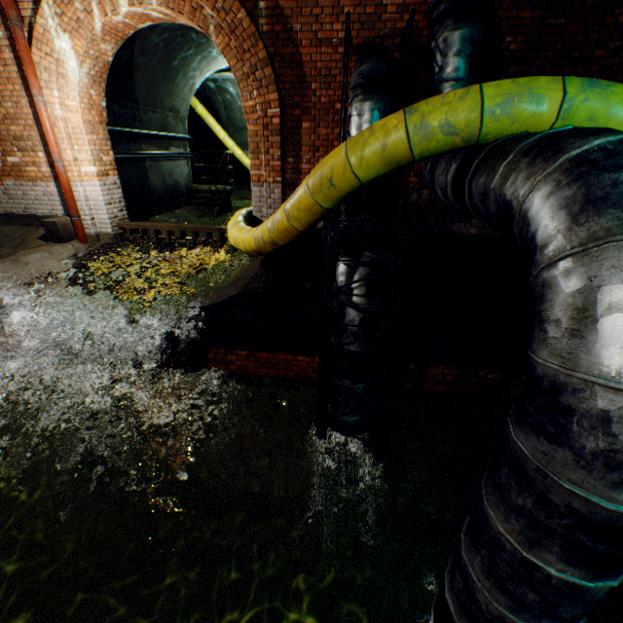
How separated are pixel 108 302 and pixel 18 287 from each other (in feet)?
3.96

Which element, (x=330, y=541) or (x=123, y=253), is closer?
(x=330, y=541)

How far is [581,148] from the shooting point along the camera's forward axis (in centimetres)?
135

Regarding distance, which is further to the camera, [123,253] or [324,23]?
[123,253]

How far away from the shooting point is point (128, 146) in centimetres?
799

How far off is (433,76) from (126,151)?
24.0 feet

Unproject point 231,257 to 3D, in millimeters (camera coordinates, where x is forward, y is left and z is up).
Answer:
(6793, 1751, 1178)

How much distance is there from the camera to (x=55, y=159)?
19.1ft

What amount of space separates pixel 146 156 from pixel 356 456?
29.9ft

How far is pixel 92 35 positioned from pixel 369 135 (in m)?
5.87

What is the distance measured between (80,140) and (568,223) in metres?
7.80

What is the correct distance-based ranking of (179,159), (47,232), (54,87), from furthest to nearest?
1. (179,159)
2. (47,232)
3. (54,87)

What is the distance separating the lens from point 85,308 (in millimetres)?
5281

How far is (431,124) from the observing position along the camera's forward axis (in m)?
2.29

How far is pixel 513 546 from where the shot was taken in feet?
4.99

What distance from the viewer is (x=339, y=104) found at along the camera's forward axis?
16.9 feet

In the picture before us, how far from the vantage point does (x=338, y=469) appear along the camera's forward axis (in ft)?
14.0

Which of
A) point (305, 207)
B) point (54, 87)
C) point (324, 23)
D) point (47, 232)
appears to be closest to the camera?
point (305, 207)

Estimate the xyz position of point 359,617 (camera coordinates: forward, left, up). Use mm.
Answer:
(5227, -808, -5137)

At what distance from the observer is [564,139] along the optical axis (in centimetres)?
151

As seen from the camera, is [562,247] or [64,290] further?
[64,290]

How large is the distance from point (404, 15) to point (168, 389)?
709 cm

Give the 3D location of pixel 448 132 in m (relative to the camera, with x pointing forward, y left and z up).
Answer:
(2.29, -1.00, 1.31)
